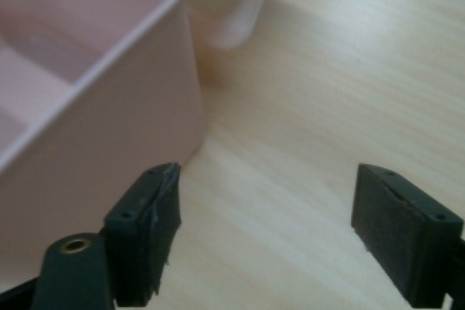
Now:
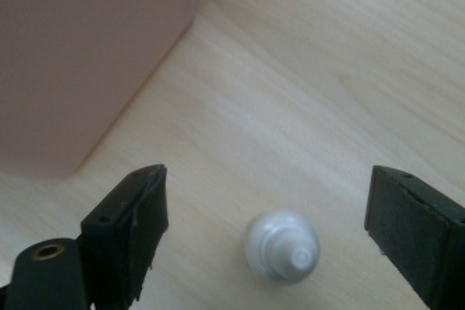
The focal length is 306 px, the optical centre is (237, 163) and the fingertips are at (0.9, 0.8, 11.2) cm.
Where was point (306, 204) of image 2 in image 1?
[308, 304]
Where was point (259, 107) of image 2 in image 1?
[260, 213]
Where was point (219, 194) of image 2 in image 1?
[227, 294]
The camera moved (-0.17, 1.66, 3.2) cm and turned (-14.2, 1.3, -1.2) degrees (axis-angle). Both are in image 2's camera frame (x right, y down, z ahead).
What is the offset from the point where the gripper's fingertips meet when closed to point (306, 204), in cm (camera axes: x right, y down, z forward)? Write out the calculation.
In image 1: (308, 304)
Lens distortion: small, but the shift is too small to rely on once the turn is undone
Depth: about 18.4 cm
Right of the camera = (x - centre x) * depth / focal length = (306 - 237) * 18.4 / 306 = 4.1 cm
Down from the camera = (y - centre y) * depth / focal length = (204 - 163) * 18.4 / 306 = 2.5 cm
Offset = (right, down, depth) - fingertips = (4.1, 2.5, 18.4) - (0.9, 0.8, 11.2) = (3.2, 1.7, 7.2) cm
Between the fingers? no
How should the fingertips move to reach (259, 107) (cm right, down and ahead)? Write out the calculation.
In image 1: (260, 213)
Lens distortion: small
Without the rotation = (260, 213) rotated by (14.2, -1.3, 1.2) degrees = (253, 137)
Disparity in y = 137 - 107 = 30 px
Pixels from centre = 137 - 163 = -26 px
Depth = (focal length * move down - pixels from centre * move ahead) / disparity = (306 * 1.66 - (-26) * 3.2) / 30 = (507.96 - (-83.2)) / 30 = 591.16 / 30 = 19.7 cm
Right of the camera = (x - centre x) * depth / focal length = (259 - 237) * 19.7 / 306 = 1.4 cm
Down from the camera = (y - centre y) * depth / focal length = (107 - 163) * 19.7 / 306 = -3.6 cm
Offset = (right, down, depth) - fingertips = (1.4, -3.6, 19.7) - (0.9, 0.8, 11.2) = (0.5, -4.4, 8.5) cm
Between the fingers? no
